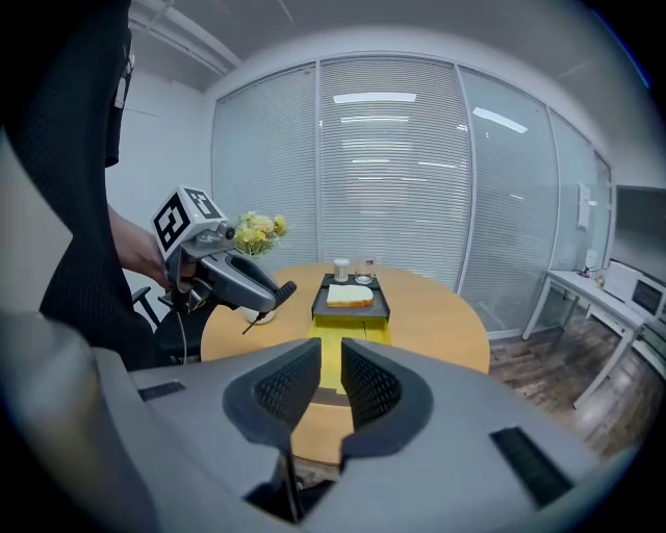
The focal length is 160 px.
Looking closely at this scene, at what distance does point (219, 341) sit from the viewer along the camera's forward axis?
35.1cm

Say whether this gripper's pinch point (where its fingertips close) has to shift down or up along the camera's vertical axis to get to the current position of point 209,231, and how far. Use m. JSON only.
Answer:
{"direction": "up", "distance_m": 0.095}

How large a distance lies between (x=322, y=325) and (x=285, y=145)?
1269 millimetres

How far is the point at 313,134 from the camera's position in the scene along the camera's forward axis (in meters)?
0.948

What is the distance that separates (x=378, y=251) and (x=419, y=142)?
829mm

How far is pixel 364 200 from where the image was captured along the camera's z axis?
103.1 centimetres

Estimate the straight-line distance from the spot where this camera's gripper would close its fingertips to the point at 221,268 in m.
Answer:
0.143

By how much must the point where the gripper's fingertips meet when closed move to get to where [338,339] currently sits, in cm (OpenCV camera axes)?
(1.8, 14.2, 27.7)

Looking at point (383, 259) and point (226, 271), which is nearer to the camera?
point (226, 271)

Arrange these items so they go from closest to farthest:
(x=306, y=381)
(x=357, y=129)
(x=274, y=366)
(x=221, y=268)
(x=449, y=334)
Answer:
(x=274, y=366), (x=306, y=381), (x=221, y=268), (x=449, y=334), (x=357, y=129)

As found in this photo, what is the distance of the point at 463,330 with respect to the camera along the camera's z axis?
37.8cm

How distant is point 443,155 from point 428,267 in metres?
0.805

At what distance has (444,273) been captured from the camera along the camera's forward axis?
105.8cm

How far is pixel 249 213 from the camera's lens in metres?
0.398

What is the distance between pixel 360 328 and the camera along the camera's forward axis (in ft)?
1.376

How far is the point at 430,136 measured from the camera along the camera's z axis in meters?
0.801

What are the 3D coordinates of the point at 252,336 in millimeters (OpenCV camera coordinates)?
(-227, 202, 387)

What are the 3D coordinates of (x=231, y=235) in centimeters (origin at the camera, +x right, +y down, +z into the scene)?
(-14.8, -4.1, 20.2)

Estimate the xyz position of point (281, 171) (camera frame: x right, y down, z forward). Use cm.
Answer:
(-40.3, -71.0, 107.2)

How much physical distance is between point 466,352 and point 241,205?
164.6 cm

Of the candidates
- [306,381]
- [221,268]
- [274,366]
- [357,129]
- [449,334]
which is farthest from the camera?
[357,129]

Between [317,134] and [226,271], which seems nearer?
[226,271]

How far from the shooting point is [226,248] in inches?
7.83

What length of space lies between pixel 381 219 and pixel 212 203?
3.341 feet

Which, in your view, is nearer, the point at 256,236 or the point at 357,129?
the point at 256,236

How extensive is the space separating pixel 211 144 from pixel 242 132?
0.431 metres

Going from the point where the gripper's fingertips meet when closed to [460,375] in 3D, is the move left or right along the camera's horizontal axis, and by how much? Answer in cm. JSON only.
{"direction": "right", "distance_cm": 6.5}
